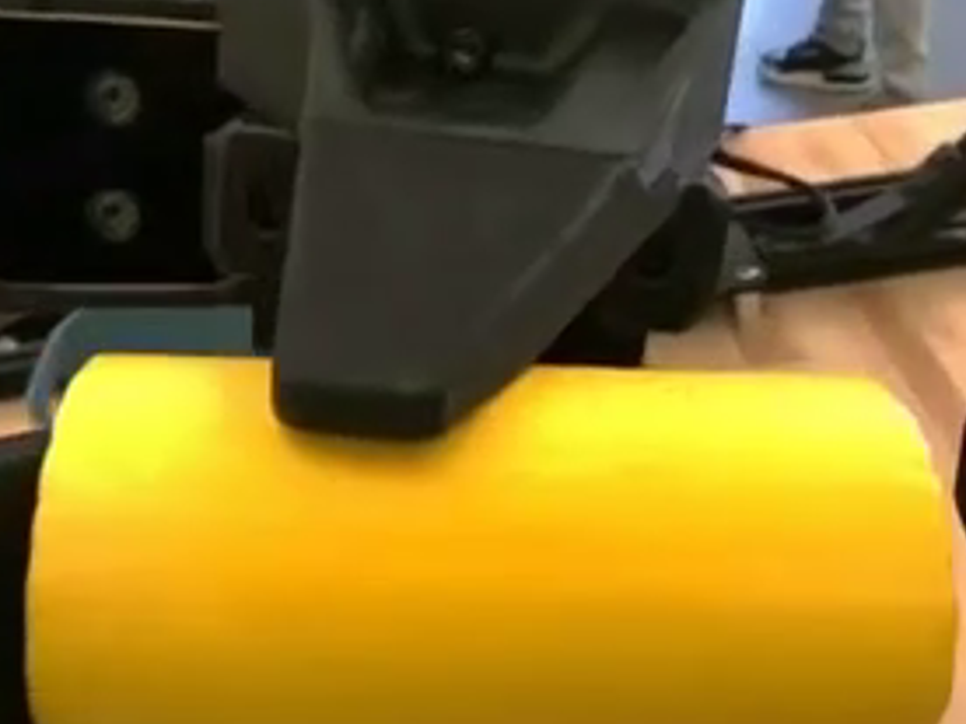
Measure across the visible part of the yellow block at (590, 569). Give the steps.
Physical size ≈ 6.0 cm
Endpoints: (33, 563), (950, 574)
Size in the image = √((950 − 33)² + (574 − 563)²) = 917 px
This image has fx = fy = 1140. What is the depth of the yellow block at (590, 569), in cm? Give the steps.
Depth = focal length × physical size / size in the image = 1140 × 6.0 / 917 = 7.5 cm
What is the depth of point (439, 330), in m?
0.077
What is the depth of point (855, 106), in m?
2.399
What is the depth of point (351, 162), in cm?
9.3
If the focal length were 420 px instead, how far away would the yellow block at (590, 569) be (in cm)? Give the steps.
Depth = focal length × physical size / size in the image = 420 × 6.0 / 917 = 2.7 cm
